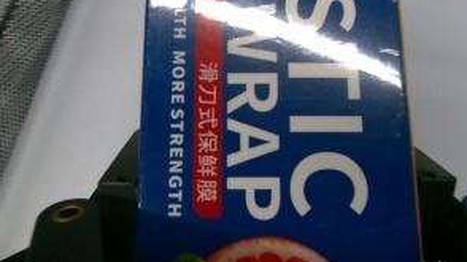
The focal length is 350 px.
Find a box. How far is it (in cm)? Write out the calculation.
Position in the image: (277, 121)
Edge pixels: (142, 120), (407, 120)
Span in the image = 407 - 142 = 265 px
True span: about 4.9 cm
Depth = focal length * true span / span in the image = 350 * 4.9 / 265 = 6.5 cm
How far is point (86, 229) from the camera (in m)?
0.06
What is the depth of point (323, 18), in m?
0.07
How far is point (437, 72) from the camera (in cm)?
22.8
